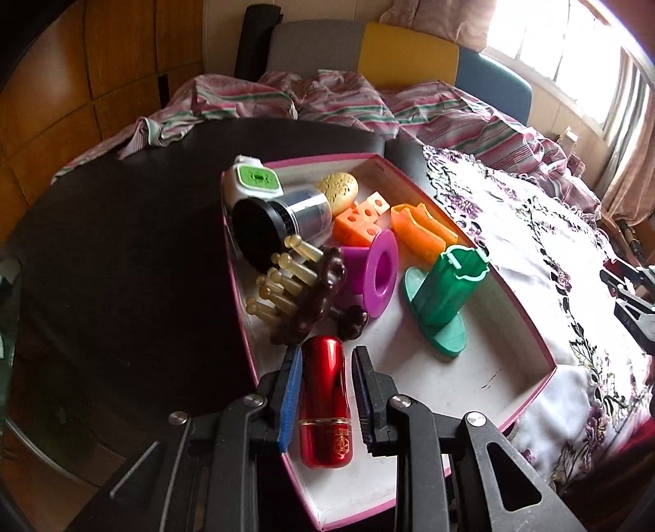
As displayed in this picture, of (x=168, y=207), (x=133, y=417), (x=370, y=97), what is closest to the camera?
(x=133, y=417)

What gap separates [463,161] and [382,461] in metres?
0.51

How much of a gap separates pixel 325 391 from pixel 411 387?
0.215ft

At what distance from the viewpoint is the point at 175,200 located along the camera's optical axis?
252mm

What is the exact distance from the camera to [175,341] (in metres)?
0.15

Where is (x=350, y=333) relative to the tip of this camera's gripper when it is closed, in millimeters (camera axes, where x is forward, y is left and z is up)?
(19, -15, 6)

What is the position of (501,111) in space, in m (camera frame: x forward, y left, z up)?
(0.623, -0.695, 0.693)

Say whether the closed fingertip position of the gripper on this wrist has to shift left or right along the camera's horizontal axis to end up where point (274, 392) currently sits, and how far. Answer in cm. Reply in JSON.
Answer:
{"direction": "left", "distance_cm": 1.7}

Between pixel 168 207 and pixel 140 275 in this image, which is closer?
pixel 140 275

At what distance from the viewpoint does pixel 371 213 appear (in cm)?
21.3

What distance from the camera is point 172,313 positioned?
0.17 m

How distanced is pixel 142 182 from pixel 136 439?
1.135 ft

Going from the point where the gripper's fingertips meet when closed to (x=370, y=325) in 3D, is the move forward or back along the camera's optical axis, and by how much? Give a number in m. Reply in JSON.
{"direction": "forward", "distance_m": 0.037}

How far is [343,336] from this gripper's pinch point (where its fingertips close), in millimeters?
25

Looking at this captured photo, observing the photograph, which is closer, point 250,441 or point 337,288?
point 250,441

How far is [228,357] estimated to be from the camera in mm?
152

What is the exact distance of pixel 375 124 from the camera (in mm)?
533

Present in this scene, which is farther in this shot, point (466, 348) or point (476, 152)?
point (476, 152)

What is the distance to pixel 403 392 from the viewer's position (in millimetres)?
140

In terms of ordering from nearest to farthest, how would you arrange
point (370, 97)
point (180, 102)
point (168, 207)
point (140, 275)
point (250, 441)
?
point (250, 441), point (140, 275), point (168, 207), point (180, 102), point (370, 97)

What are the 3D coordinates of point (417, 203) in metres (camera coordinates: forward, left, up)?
(0.237, -0.095, 0.085)

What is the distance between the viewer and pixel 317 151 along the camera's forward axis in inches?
13.70

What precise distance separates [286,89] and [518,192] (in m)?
0.74

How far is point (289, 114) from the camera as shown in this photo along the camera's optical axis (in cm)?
47.4

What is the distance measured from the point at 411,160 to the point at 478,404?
0.36 metres

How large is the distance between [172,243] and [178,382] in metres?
0.14

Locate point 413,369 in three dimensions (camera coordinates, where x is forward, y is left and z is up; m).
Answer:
(0.150, -0.057, -0.054)
